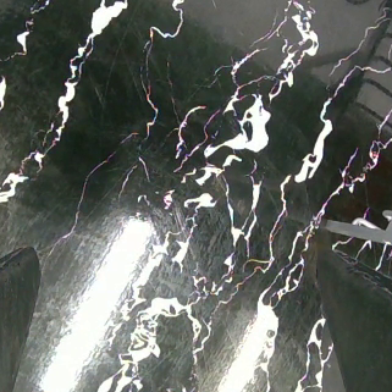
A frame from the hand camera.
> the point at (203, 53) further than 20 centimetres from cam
Yes.
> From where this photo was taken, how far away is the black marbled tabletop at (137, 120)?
31.2 centimetres.
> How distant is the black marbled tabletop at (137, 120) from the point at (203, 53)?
6.5 centimetres.
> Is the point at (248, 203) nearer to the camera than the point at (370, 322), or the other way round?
The point at (370, 322).
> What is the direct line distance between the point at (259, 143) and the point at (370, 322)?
24.4 centimetres.
